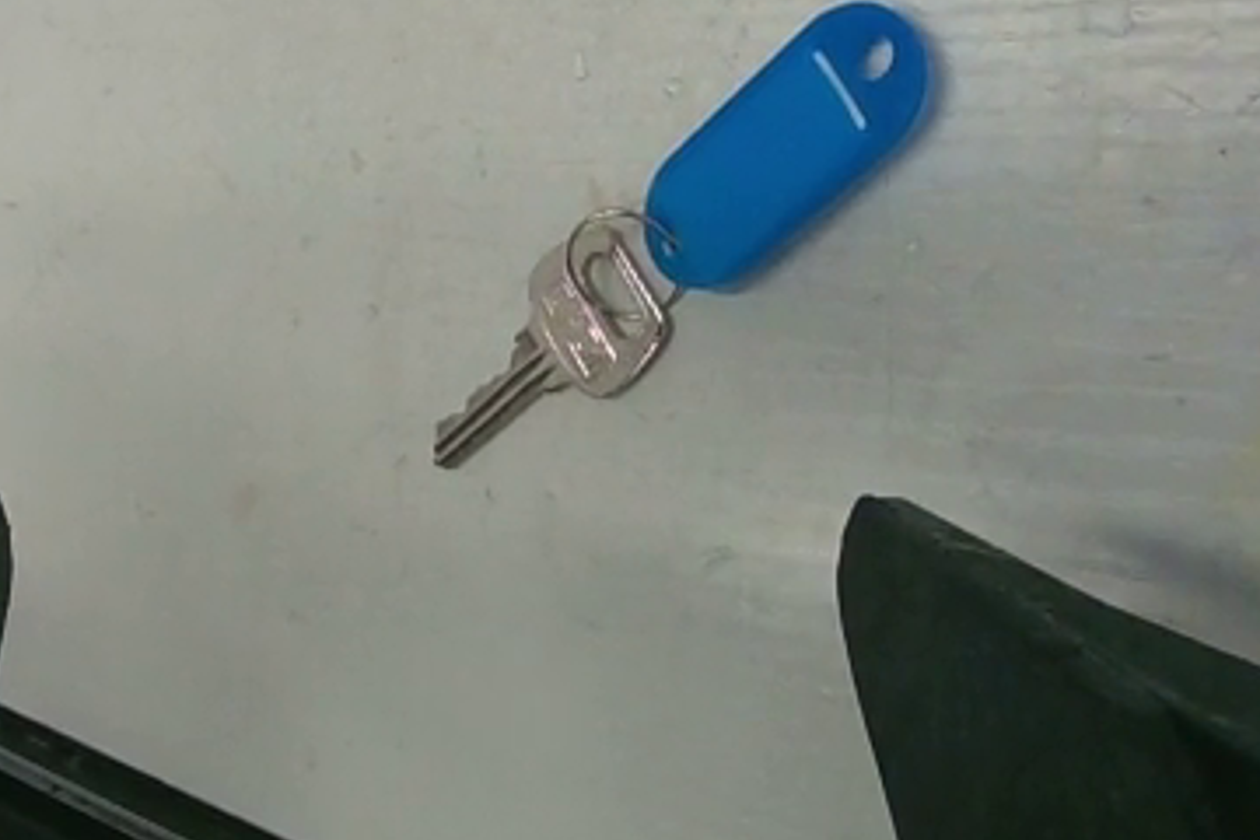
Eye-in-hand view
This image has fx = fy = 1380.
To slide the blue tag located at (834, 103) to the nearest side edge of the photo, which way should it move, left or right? right
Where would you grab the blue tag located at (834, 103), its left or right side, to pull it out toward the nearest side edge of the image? right
